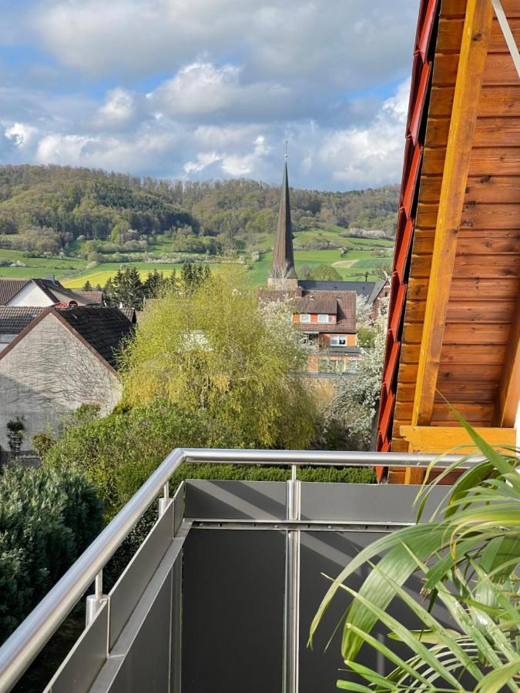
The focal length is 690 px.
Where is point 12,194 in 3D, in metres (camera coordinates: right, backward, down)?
(-15.36, -43.09, -9.45)

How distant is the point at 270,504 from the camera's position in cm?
228

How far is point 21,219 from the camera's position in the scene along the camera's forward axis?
43.8m

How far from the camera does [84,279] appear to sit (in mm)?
46594

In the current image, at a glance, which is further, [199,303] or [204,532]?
[199,303]

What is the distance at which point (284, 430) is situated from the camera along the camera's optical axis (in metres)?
14.0

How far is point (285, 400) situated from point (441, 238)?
11723mm

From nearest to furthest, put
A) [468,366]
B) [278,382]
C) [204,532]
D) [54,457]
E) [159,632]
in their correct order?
[159,632] < [204,532] < [468,366] < [54,457] < [278,382]

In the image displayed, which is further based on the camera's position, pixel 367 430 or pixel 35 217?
pixel 35 217

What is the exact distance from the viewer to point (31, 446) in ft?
58.3

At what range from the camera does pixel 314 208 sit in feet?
131

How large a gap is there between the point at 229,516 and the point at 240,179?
36592 mm

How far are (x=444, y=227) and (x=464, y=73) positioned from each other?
20.0 inches

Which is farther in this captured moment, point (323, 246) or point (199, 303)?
point (323, 246)

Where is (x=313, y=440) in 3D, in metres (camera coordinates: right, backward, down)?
(1.12, -14.59, 1.97)

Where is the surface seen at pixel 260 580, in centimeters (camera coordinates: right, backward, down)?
(0, -230, 78)

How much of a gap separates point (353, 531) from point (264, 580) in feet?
1.11

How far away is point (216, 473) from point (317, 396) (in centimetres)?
946

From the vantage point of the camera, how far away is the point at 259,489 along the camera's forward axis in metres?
2.27

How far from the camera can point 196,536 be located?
89.0 inches

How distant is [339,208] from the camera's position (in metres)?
40.4

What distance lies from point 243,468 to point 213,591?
13.6 feet

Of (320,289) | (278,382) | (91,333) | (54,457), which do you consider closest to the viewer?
(54,457)
